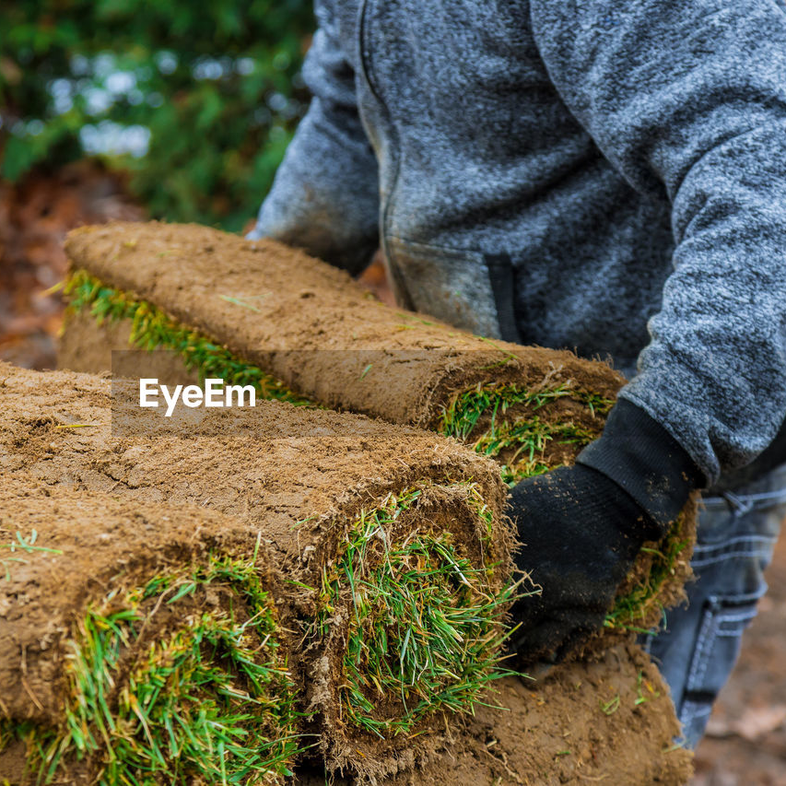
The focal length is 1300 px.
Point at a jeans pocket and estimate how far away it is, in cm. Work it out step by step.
Location: (713, 658)
Edges: (685, 738), (738, 596)
Span in the image = sqrt((738 - 685)^2 + (738 - 596)^2) = 152 px
True span ≈ 12.7 cm
Distance = focal length * true span / span in the image = 1300 * 12.7 / 152 = 108.6 cm
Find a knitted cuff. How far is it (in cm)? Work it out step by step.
Location: (643, 463)
Edges: (607, 420), (683, 507)
Span in the image = sqrt((683 - 607)^2 + (507 - 420)^2) = 116 px
True span ≈ 7.6 cm
Distance = focal length * true span / span in the image = 1300 * 7.6 / 116 = 85.2 cm
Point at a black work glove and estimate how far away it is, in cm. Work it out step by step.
Location: (592, 529)
Edges: (514, 663), (655, 423)
Span in the image = sqrt((655 - 514)^2 + (663 - 423)^2) = 278 px
True span ≈ 18.5 cm
Distance = focal length * true span / span in the image = 1300 * 18.5 / 278 = 86.5 cm
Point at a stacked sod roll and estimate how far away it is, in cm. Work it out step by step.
Location: (347, 360)
Edges: (69, 242), (692, 507)
Span in the image = sqrt((692 - 69)^2 + (507 - 242)^2) = 677 px
True span ≈ 50.9 cm
Distance = focal length * true span / span in the image = 1300 * 50.9 / 677 = 97.7 cm
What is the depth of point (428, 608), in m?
0.801
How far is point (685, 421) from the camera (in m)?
0.848
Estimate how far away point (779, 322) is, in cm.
83.4
